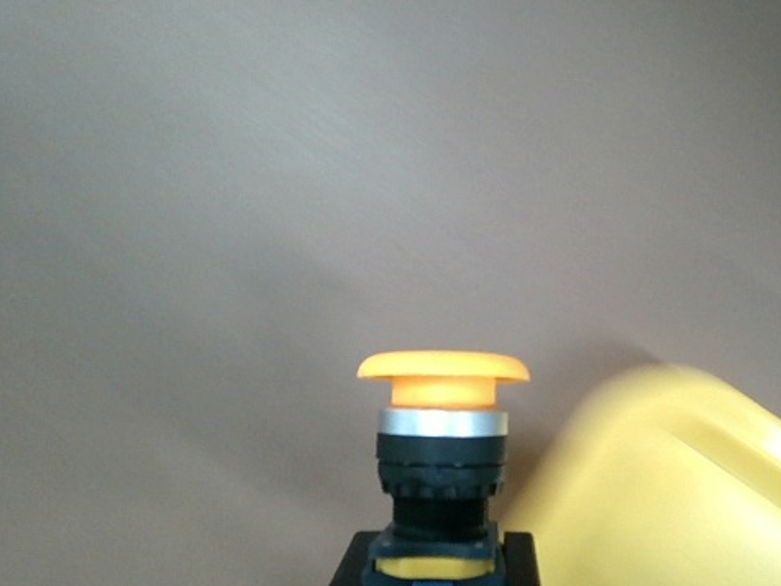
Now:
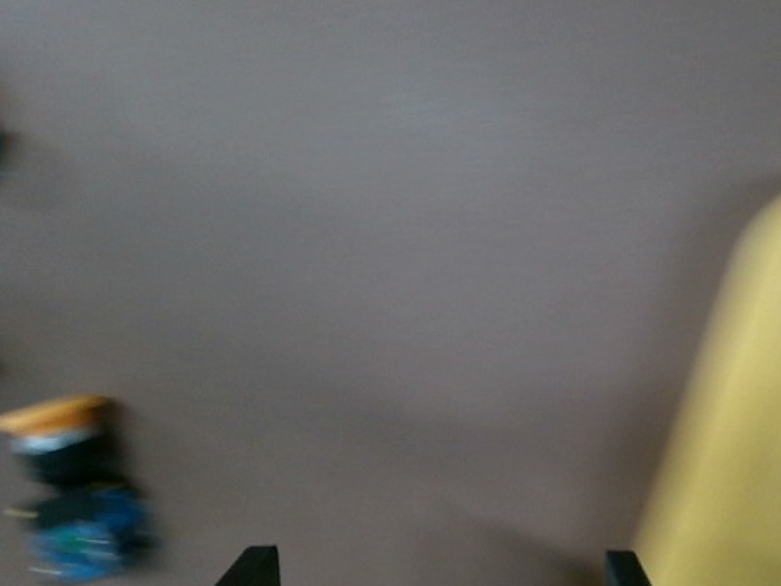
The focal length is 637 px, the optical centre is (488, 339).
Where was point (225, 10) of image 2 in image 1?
out of view
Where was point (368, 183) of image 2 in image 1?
[229, 215]
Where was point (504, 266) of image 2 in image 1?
[345, 346]
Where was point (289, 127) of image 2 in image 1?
[160, 125]
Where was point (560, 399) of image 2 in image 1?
[361, 492]
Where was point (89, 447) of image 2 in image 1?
out of view
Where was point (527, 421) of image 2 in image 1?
[322, 505]
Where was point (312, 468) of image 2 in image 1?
[64, 496]
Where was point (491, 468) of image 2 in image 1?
[269, 544]
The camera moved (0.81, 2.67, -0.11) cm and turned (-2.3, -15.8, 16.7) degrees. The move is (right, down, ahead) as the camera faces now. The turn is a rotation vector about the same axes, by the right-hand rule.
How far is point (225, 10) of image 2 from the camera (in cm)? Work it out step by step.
In image 1: out of view, so can't triangulate
Depth ≈ 26.4 cm
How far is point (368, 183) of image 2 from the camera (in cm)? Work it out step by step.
In image 1: (229, 215)
Lens distortion: small
Without the rotation = (229, 215) rotated by (2.3, 15.8, -16.7) degrees = (388, 249)
Parallax in y = 249 - 183 = 66 px
Pixels from centre = 249 - 339 = -90 px
Depth = (focal length · move down - pixels from centre · move ahead) / parallax = (637 · 2.67 - (-90) · (-0.11)) / 66 = (1700.79 - 9.9) / 66 = 1690.89 / 66 = 25.6 cm
